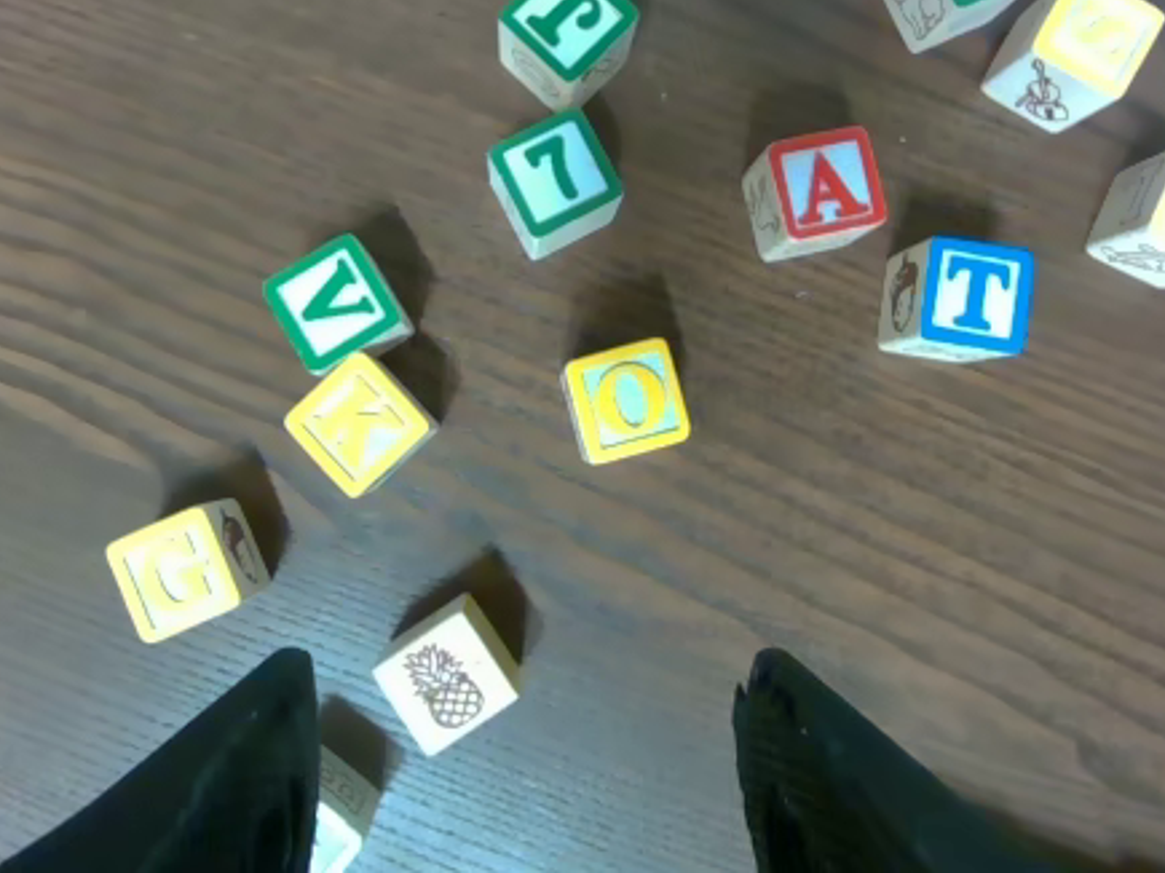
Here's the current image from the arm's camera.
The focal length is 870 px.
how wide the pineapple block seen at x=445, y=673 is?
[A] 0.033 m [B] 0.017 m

A

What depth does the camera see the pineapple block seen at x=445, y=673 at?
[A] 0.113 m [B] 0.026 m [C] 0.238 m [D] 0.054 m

C

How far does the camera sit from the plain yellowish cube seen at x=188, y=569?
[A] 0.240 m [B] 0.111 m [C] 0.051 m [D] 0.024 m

A

